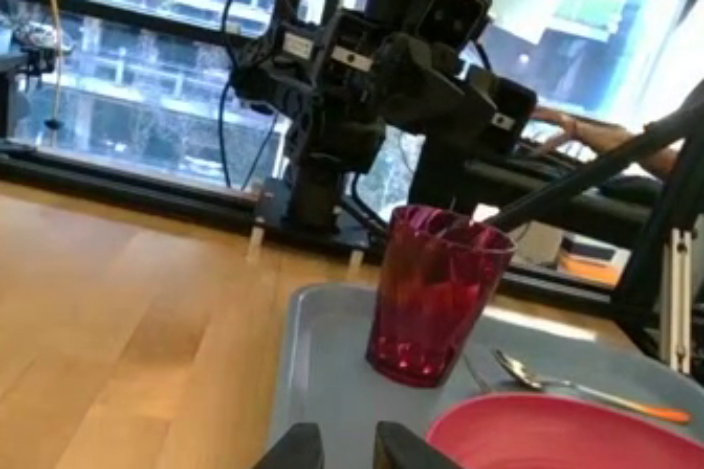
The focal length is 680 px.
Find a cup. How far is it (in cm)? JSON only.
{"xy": [449, 254], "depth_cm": 44.5}
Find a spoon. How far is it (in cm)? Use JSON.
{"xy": [514, 367], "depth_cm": 54.5}
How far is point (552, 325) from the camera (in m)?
0.671
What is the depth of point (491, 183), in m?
1.037
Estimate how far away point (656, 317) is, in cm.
71.9
